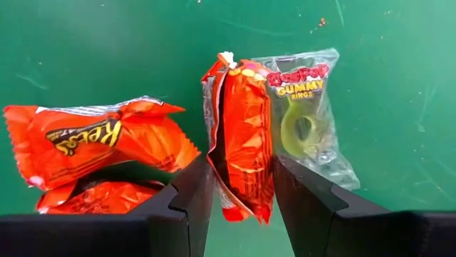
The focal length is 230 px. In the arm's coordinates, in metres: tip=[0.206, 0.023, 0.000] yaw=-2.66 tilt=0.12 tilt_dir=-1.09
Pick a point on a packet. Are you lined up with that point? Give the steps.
Packet: pixel (68, 140)
Going straight down, the gripper lands at: (249, 167)
Error right in the image ~ -0.075 m
Error up in the image ~ 0.016 m
Image right, in the arm's axes = (cos(yaw), sin(yaw)) = (cos(-2.66), sin(-2.66)) = (-0.886, -0.463)
Image up, in the arm's axes = (-sin(yaw), cos(yaw)) = (0.463, -0.886)
Move = error right * image right + error up * image up = -0.075 * (-0.886, -0.463) + 0.016 * (0.463, -0.886) = (0.074, 0.021) m
Goal = tip + move = (0.206, 0.023) + (0.074, 0.021) = (0.280, 0.044) m
Length of the move = sqrt(0.074**2 + 0.021**2) = 0.077 m
Lined up (within 0.02 m)? 0.077 >= 0.02, so no
